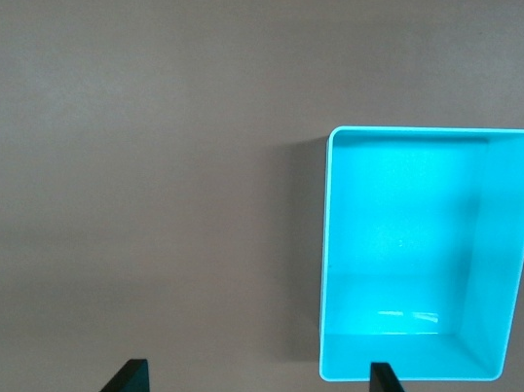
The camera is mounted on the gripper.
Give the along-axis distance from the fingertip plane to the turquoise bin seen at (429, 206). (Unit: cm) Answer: roughly 37.1 centimeters
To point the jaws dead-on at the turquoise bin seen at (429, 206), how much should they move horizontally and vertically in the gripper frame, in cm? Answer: right: 21.3 centimeters / up: 5.4 centimeters
